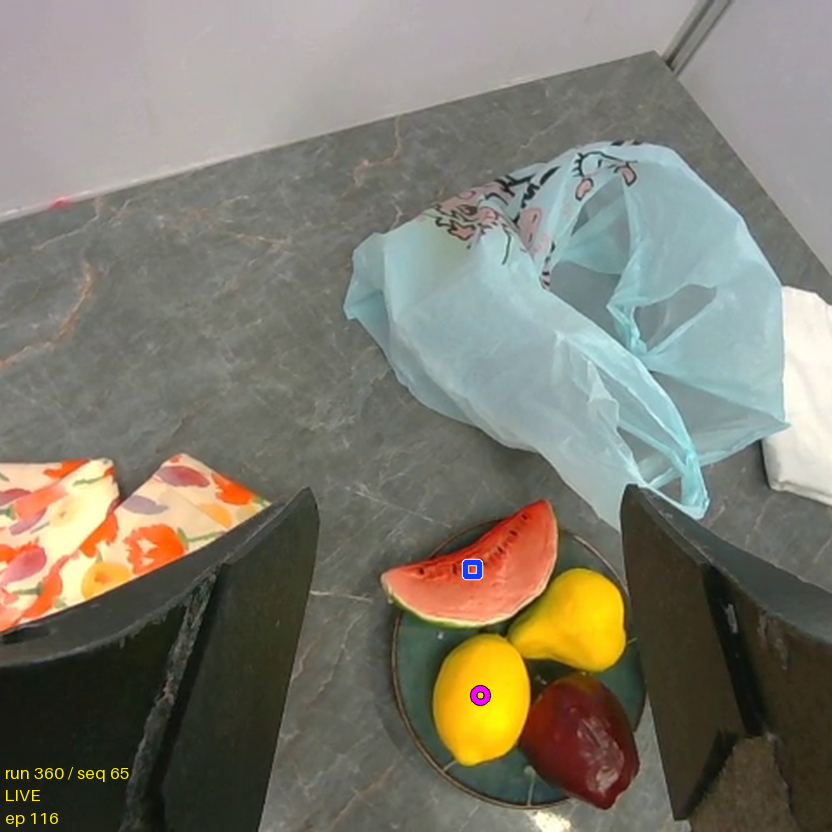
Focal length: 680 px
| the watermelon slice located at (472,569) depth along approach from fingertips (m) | 0.156 |
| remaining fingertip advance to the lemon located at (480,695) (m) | 0.067 |
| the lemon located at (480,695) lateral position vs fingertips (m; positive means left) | -0.006 |
